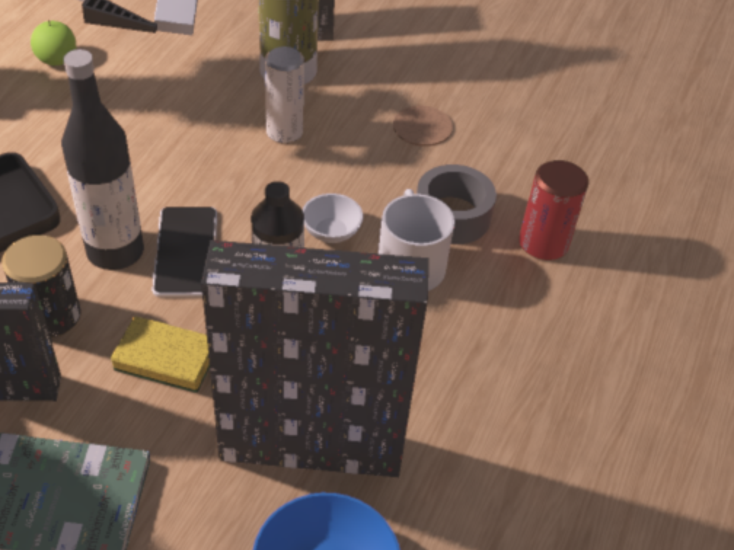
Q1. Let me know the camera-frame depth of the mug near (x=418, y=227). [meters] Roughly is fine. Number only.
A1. 1.3

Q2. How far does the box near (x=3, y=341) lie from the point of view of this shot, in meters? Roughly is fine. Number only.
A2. 1.1

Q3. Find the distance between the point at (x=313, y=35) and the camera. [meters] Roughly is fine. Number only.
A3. 1.5

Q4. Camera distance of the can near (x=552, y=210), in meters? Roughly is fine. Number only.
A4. 1.3

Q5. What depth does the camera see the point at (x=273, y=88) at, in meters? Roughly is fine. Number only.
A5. 1.4

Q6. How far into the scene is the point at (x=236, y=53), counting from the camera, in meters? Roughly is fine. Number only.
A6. 1.6

